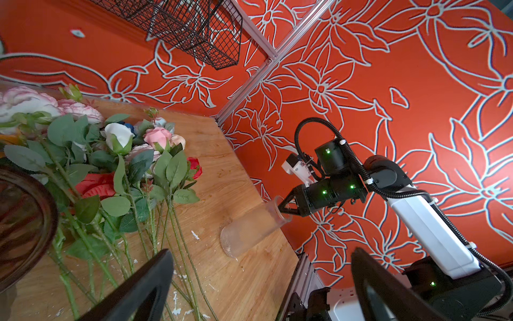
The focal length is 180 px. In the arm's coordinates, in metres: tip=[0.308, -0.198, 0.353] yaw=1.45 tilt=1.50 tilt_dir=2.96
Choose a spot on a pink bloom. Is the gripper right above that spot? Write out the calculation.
Pink bloom: at (157, 135)
Spot straight below the gripper: below the image
Offset right in the image: about -0.103 m
Offset up in the image: about 0.322 m
Image right, in the arm's axes = (cos(yaw), sin(yaw)) = (cos(1.45), sin(1.45)) = (0.121, 0.993)
Image up, in the arm's axes = (-sin(yaw), cos(yaw)) = (-0.993, 0.121)
Move = offset right * image right + offset up * image up = -0.103 * (0.121, 0.993) + 0.322 * (-0.993, 0.121) = (-0.332, -0.063) m
Target = tip + move = (0.308, -0.198) + (-0.332, -0.063) = (-0.024, -0.261) m
Length of the move = sqrt((-0.332)^2 + (-0.063)^2) = 0.338 m
Lined up (within 0.02 m)? 0.338 >= 0.02, so no
